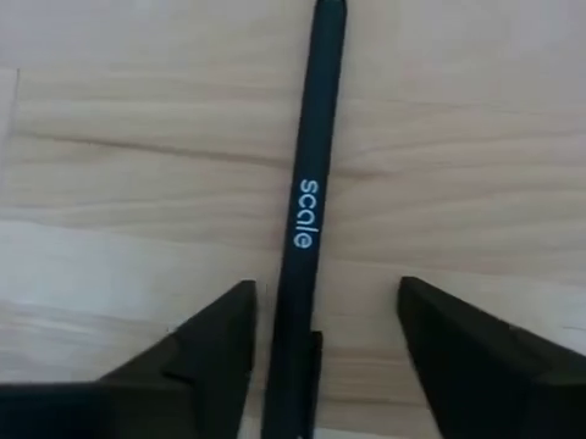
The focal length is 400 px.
Q: To center the black pen located at (304,220) on the gripper's axis, what sideways and vertical motion is required? Tell me briefly.
A: It needs 6 mm to the left and 24 mm up.
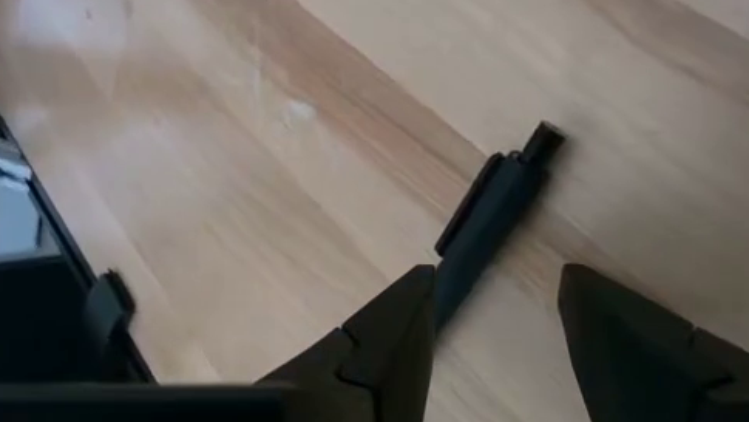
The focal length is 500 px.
Q: To center the black pen located at (487,212) on the gripper's axis, what sideways and vertical motion is required? Tell me briefly.
A: It needs 3 mm to the left and 15 mm up.
